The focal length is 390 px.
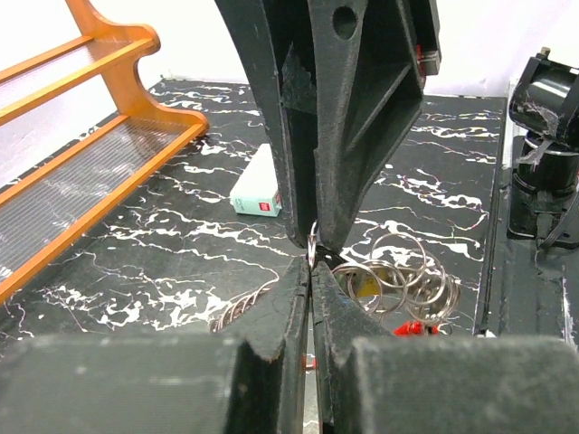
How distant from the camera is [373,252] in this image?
41.2cm

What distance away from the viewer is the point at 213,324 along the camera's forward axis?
377 millimetres

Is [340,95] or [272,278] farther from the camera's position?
[272,278]

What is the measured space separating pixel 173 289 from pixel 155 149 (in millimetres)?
307

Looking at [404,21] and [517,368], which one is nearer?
[517,368]

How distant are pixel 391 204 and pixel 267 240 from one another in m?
0.154

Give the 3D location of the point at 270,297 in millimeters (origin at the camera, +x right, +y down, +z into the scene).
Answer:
(-5, 21, 103)

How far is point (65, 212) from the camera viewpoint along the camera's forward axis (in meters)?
0.551

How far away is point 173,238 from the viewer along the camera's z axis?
0.481 metres

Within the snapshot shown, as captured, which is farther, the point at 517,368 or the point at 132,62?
the point at 132,62

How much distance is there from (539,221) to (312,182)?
34.4 cm

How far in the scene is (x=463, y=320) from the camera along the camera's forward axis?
33.6 centimetres

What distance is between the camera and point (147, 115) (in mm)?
697

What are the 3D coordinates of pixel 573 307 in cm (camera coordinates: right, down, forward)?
(24.9, 8.0, 32.4)

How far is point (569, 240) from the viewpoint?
37.2cm

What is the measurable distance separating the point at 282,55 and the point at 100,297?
0.377m

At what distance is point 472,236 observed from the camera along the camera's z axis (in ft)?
1.331
